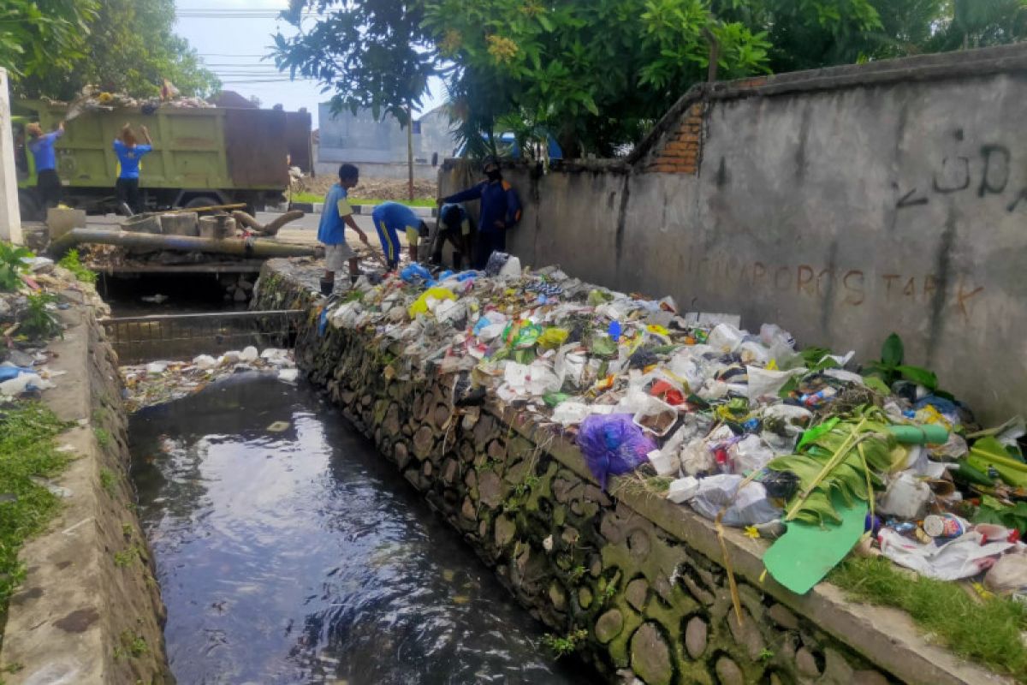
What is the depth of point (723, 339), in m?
4.926
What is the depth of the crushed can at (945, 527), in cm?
293.2
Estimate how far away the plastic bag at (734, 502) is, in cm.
310.7
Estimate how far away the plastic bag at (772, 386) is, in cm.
404.3
